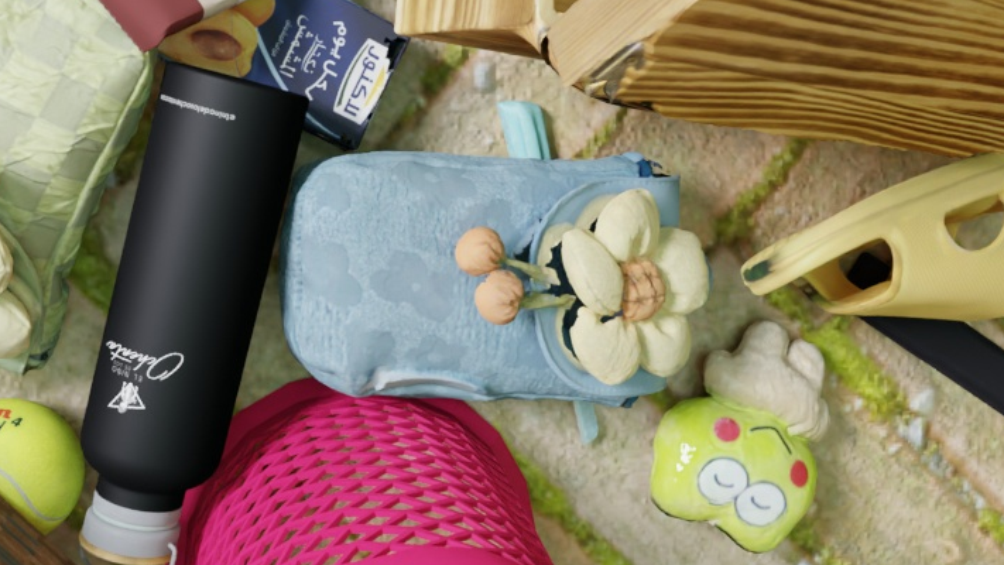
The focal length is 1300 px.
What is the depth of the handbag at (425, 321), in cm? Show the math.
Edges: (285, 218), (678, 223)
Real span ≈ 17.6 cm
Apparent span = √((678 − 285)² + (223 − 218)²) = 393 px
Depth = focal length × real span / apparent span = 1300 × 17.6 / 393 = 58.2 cm
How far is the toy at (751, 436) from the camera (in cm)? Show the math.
Edges: (755, 321), (754, 553)
Real span ≈ 11.9 cm
Apparent span = √((755 − 754)² + (553 − 321)²) = 232 px
Depth = focal length × real span / apparent span = 1300 × 11.9 / 232 = 66.7 cm
